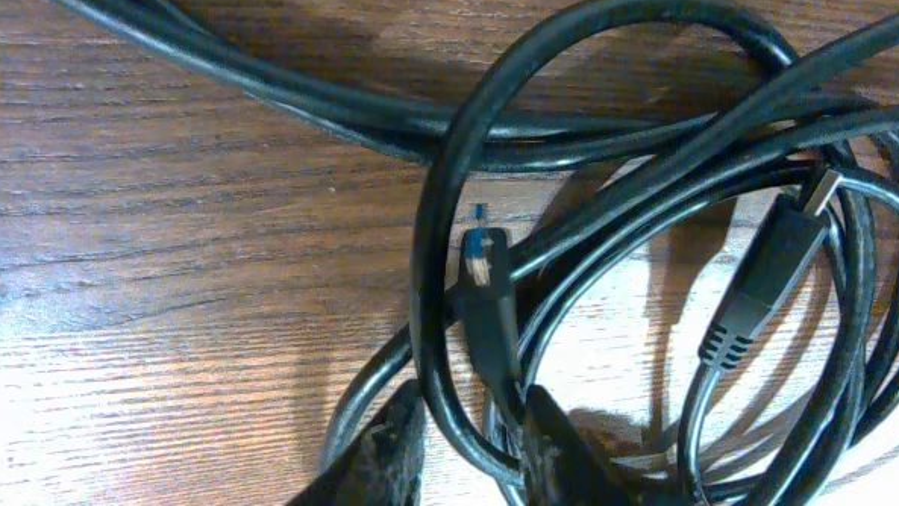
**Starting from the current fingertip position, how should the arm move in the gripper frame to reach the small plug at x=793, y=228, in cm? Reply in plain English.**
7.1cm right, 2.5cm up and 2.9cm forward to reach the small plug at x=793, y=228.

